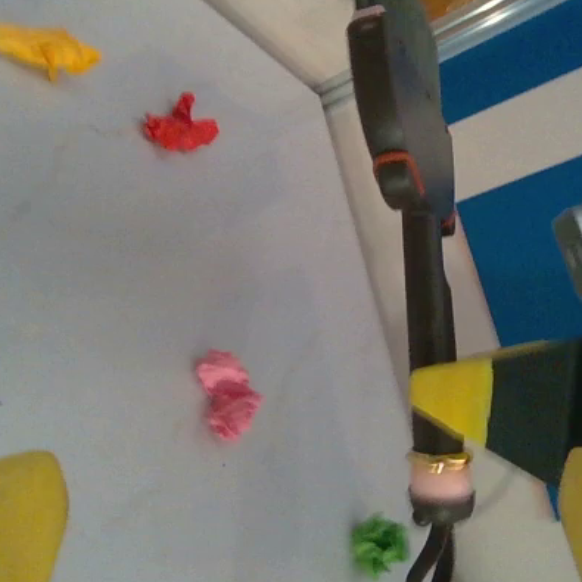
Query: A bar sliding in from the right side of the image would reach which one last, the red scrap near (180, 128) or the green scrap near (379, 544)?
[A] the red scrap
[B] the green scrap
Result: A
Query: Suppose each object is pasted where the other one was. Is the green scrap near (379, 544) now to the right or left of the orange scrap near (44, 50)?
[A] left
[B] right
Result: A
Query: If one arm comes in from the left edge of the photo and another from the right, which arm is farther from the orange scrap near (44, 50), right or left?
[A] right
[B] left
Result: A
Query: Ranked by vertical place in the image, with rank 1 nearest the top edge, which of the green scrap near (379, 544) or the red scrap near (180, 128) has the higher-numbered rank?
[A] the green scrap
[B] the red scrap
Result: A
